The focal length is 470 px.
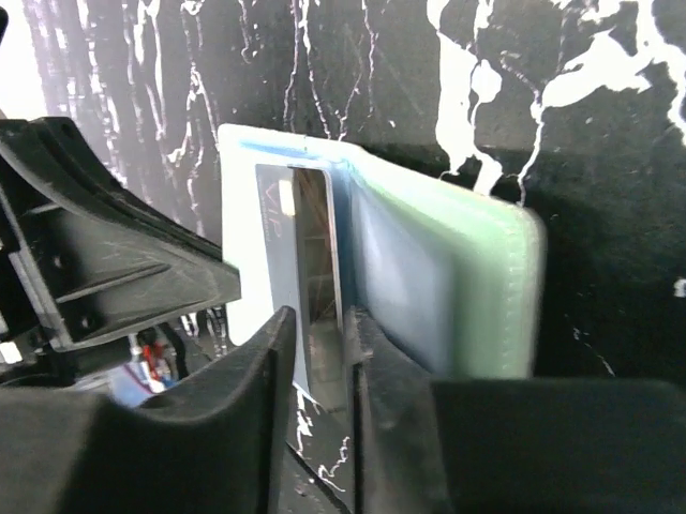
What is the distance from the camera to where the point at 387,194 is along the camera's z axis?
0.403 ft

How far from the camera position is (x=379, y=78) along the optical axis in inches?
5.09

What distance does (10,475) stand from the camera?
0.106 feet

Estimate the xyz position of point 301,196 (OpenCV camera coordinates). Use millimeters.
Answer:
(-13, -19, 145)

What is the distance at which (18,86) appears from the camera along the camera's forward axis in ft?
1.754

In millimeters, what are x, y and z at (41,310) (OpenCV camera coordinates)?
(-129, 23, 196)

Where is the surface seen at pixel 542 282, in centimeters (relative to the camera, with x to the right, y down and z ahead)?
(4.6, 0.6, 10.7)

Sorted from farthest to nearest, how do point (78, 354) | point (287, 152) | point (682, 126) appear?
point (78, 354) → point (287, 152) → point (682, 126)

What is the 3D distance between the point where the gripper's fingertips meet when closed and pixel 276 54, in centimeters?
9.2

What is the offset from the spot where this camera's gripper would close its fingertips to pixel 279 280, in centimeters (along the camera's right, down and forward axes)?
(-1.5, -1.1, 2.2)

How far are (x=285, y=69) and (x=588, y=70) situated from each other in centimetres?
10.3

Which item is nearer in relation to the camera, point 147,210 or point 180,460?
point 180,460

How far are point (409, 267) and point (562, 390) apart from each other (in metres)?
0.086

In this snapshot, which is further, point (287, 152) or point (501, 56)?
point (287, 152)

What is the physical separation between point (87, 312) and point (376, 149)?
156mm

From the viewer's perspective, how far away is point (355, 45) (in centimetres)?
13.3

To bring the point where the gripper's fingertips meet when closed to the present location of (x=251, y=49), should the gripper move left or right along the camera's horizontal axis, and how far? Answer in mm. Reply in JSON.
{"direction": "left", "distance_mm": 26}

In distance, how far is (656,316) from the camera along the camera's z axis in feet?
0.295

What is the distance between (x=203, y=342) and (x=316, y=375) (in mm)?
171

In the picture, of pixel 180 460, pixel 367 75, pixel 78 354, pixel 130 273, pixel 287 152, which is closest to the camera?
pixel 180 460

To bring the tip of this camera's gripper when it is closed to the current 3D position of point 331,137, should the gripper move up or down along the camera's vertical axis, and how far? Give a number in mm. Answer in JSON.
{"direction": "up", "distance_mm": 58}

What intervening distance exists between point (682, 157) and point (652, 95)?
1.2cm

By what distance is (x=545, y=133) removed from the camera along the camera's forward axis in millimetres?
98

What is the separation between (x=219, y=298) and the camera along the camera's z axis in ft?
0.688

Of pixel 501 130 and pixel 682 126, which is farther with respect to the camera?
pixel 501 130

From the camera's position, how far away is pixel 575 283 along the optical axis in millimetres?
101

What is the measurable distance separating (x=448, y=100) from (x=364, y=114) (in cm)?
3.0
